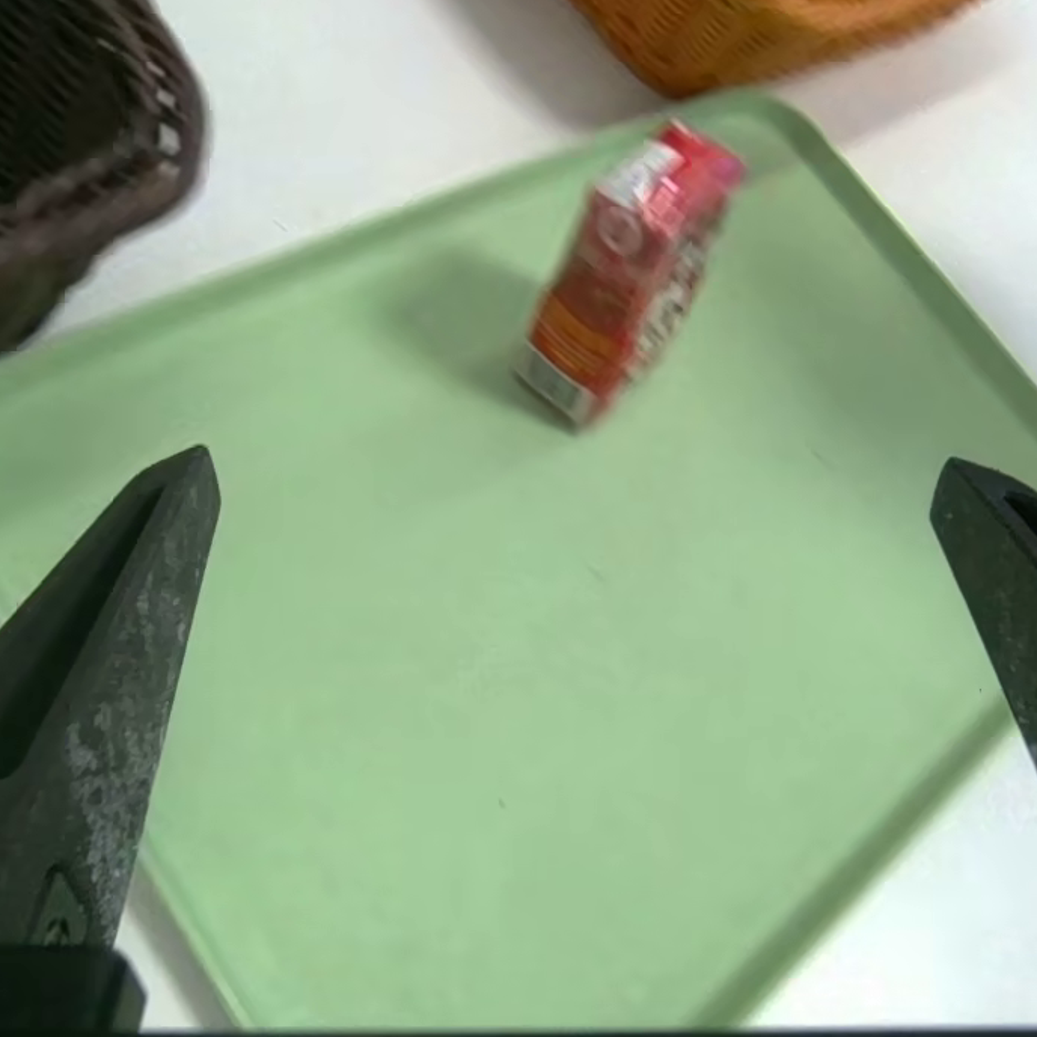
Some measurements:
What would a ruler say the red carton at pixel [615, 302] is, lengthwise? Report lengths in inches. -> 4 in.
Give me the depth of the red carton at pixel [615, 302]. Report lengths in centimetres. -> 28 cm.
